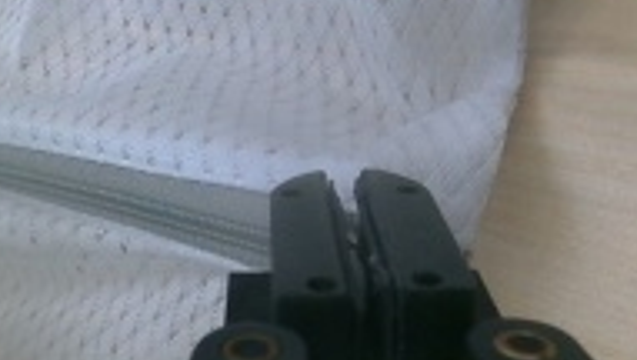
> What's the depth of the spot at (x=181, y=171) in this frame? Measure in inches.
6.0 in.
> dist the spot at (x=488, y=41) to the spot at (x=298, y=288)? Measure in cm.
8.2 cm.
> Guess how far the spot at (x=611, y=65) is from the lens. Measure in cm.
14.7 cm.
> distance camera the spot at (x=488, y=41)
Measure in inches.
5.6 in.
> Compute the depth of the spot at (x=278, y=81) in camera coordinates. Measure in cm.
16.5 cm.
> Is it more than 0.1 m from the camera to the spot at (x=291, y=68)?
Yep.
